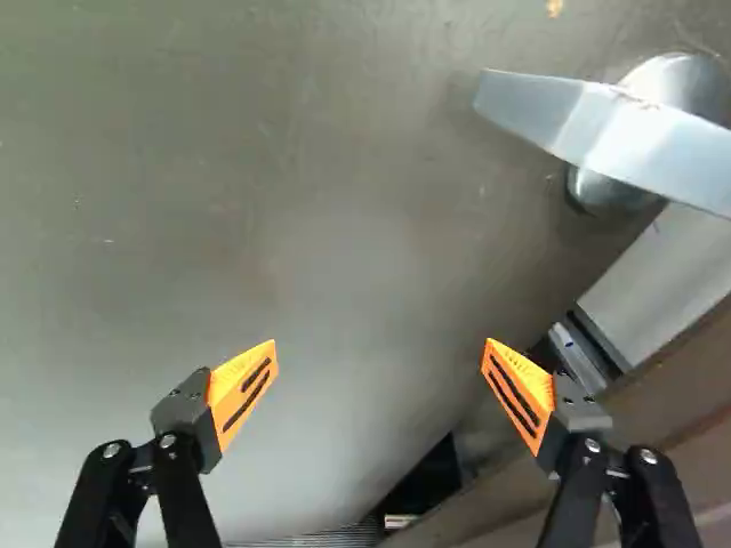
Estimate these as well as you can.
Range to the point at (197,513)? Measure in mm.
81mm

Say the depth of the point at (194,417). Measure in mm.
106mm

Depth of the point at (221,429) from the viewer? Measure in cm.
12.4cm

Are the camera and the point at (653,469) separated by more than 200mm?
no

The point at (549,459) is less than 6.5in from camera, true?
yes

